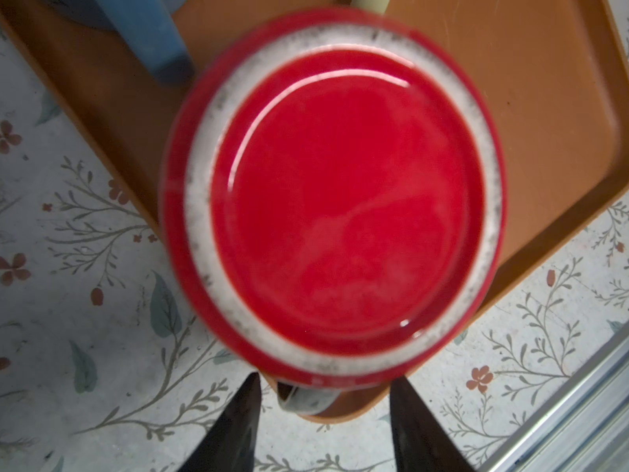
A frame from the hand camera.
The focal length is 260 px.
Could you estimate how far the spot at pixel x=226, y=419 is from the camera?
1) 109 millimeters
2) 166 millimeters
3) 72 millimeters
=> 3
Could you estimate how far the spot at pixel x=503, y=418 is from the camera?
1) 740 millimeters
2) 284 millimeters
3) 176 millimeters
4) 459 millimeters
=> 3
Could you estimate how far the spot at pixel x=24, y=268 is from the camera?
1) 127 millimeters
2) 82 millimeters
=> 1
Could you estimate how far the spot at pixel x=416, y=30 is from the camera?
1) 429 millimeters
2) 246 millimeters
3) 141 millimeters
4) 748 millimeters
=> 3
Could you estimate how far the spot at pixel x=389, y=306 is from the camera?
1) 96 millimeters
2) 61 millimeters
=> 2
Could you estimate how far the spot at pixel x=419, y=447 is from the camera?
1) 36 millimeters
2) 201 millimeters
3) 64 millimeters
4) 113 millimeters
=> 3
